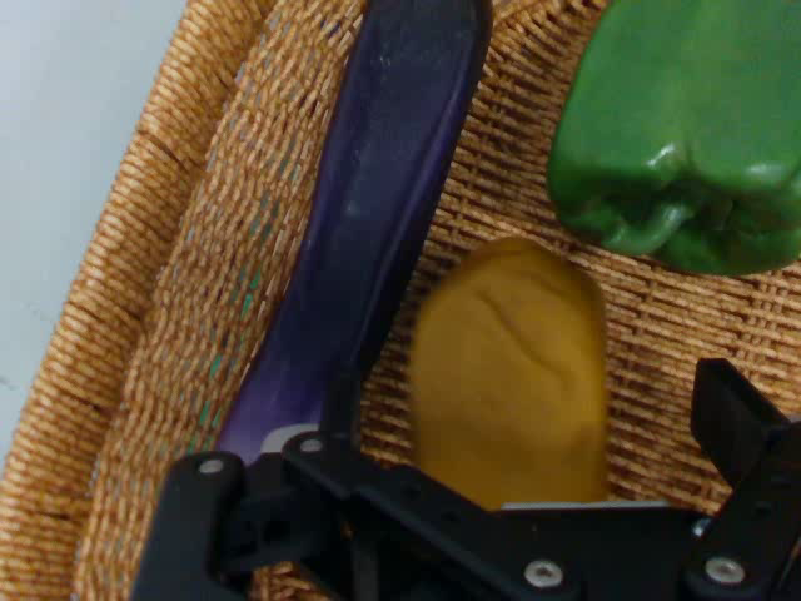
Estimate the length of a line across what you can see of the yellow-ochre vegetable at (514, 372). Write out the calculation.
Real span ≈ 4.7 cm
Edges: (407, 375), (606, 370)
Span in the image = √((606 − 407)² + (375 − 370)²) = 199 px
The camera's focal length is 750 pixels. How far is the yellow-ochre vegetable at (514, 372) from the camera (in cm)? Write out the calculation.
Depth = focal length × real span / span in the image = 750 × 4.7 / 199 = 17.7 cm
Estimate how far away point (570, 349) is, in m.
0.174
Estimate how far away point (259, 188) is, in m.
0.216
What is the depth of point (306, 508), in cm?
13.1
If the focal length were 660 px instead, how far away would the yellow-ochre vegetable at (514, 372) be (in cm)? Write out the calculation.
Depth = focal length × real span / span in the image = 660 × 4.7 / 199 = 15.6 cm
